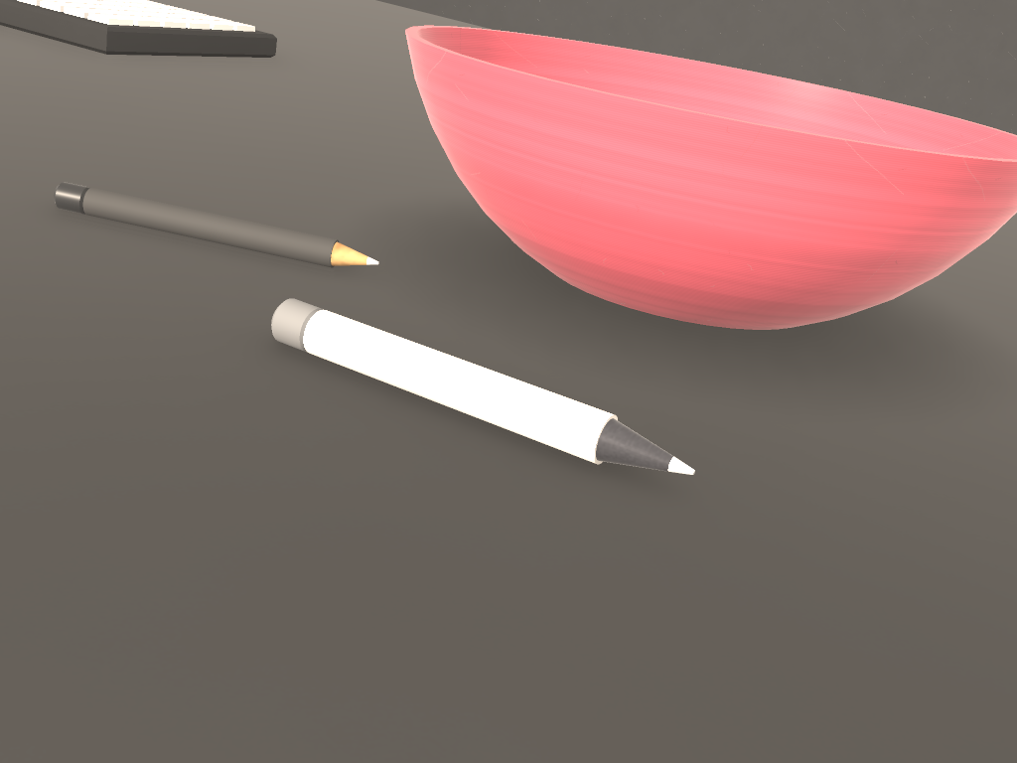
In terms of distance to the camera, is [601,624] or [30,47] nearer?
[601,624]

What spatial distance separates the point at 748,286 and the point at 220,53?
0.469 metres

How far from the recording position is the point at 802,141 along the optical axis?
23.5 centimetres

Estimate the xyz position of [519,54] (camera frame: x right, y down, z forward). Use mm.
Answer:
(4, -111, 377)

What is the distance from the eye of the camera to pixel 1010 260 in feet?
1.541

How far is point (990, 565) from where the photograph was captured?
0.633 ft

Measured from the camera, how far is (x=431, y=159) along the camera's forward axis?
0.460 metres

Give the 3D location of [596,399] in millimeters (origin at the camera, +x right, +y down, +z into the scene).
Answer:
(19, 4, 235)

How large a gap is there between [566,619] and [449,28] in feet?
0.791

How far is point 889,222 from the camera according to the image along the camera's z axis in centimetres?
25.2

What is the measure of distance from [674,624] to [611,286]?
14.5 cm

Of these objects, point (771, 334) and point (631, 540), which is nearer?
point (631, 540)

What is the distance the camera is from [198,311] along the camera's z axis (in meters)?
0.244

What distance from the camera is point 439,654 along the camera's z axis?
14.2cm

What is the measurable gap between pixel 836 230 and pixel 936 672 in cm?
12.1

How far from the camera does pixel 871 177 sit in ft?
0.792

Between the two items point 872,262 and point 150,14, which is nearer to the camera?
point 872,262
